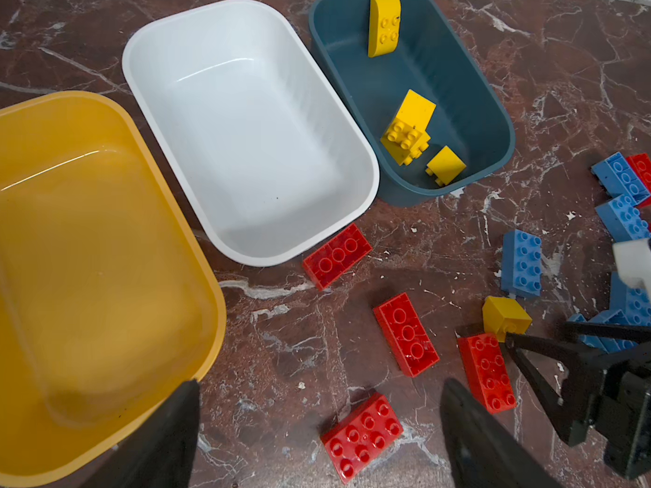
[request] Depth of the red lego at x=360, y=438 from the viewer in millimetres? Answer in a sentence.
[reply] I'd say 263 mm.
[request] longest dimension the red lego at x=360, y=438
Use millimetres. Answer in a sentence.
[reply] I'd say 63 mm.
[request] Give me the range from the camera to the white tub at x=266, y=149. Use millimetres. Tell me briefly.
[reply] Approximately 343 mm.
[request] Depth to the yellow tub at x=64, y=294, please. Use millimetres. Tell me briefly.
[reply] Somewhere near 267 mm.
